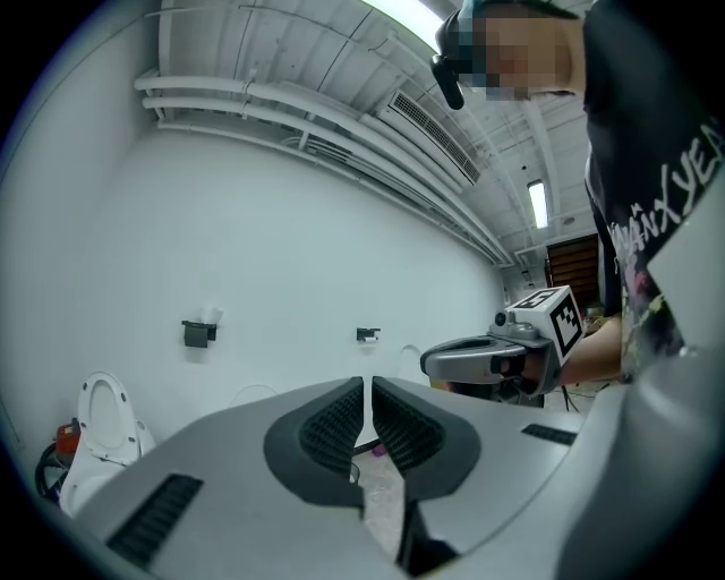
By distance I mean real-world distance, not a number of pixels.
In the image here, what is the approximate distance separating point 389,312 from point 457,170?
1.610m

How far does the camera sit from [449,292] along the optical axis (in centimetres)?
215.6

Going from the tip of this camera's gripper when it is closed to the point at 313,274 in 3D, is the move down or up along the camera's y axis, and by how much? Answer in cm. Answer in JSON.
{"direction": "up", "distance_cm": 16.4}

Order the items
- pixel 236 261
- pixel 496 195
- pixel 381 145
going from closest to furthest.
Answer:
pixel 236 261 < pixel 381 145 < pixel 496 195

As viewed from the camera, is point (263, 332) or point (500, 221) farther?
point (500, 221)

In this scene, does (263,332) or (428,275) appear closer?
(263,332)

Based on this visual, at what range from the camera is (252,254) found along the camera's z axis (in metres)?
0.986

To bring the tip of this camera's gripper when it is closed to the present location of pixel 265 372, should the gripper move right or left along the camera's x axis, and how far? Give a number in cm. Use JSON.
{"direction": "left", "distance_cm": 61.9}

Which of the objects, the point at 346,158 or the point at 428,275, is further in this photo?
the point at 428,275

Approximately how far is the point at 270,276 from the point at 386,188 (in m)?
1.502

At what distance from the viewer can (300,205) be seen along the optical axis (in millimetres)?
1231

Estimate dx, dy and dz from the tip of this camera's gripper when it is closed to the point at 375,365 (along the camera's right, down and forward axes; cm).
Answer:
(8.3, 57.6, 124.3)

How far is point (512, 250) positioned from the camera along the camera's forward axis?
9.657 ft

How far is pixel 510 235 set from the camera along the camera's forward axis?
2703 mm

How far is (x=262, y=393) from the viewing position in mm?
677

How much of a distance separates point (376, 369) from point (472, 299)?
2.148 meters

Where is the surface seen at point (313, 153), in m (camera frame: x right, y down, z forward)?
(-0.459, -1.223, 1.254)

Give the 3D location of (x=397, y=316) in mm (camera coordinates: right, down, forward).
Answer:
(304, 250, 1571)

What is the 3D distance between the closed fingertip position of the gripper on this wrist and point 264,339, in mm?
1078

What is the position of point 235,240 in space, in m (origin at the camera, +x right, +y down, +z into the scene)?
(-0.840, -0.321, 0.932)

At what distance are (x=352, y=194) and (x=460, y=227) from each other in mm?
1828

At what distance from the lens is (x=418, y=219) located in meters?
2.078

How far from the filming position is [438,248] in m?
2.214

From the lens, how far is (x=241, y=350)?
2.824 feet

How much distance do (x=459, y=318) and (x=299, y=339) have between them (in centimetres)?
209.9

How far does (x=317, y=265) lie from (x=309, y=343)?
1.849 ft

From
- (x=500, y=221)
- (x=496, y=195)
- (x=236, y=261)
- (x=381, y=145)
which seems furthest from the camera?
(x=500, y=221)
